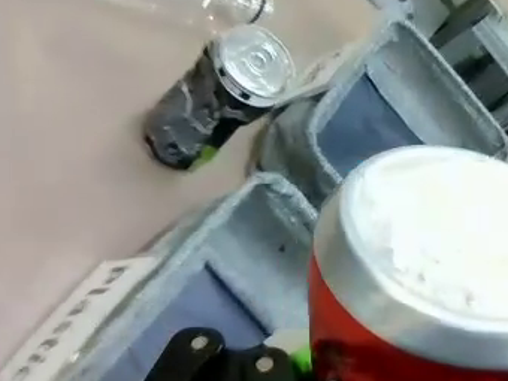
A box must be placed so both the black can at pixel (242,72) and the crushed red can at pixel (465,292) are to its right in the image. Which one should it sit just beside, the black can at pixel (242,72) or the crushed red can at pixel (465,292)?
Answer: The black can
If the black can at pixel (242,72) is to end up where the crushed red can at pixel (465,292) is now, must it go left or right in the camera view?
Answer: Right
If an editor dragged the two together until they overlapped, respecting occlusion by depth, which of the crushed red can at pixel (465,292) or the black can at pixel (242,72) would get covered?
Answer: The black can
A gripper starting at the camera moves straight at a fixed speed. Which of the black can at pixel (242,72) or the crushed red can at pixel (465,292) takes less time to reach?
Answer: The crushed red can
